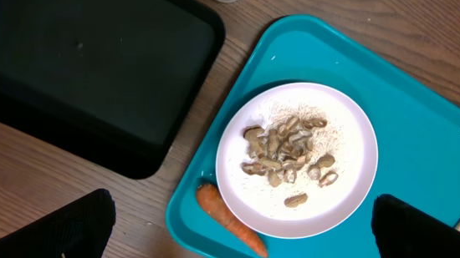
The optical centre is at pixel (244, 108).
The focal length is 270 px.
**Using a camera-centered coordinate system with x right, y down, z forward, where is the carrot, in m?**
(-0.034, 0.105, 0.296)

